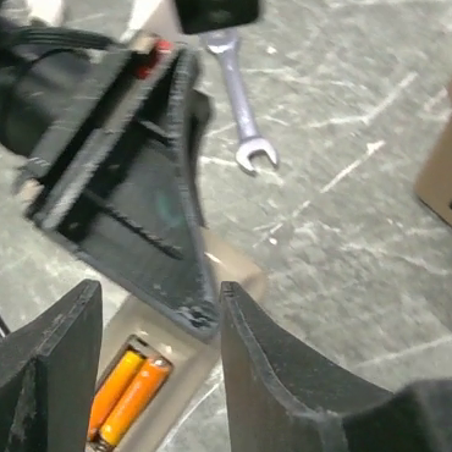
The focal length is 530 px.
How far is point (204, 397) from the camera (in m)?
0.468
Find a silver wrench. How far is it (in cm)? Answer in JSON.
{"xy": [253, 145], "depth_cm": 58.1}
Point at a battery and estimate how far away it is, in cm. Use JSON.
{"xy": [152, 375], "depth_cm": 22.1}
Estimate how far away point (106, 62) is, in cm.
22.4
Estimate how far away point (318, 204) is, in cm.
55.1
